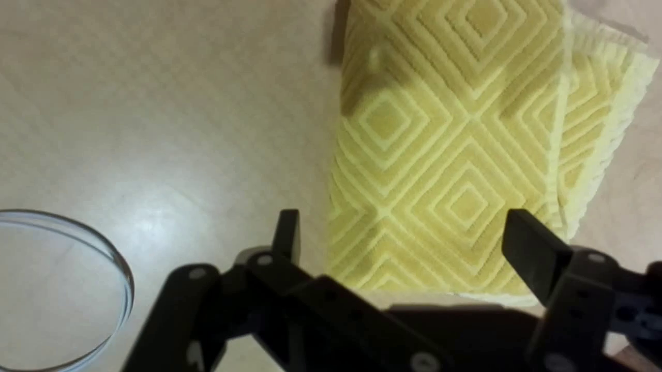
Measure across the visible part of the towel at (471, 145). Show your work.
Real size ≈ 19.0 cm
Opposite edges: (338, 136), (611, 155)
Apparent size = √((611 − 338)² + (155 − 136)²) = 274 px
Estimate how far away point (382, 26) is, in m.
0.219
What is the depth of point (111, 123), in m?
0.233
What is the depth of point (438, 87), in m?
0.230
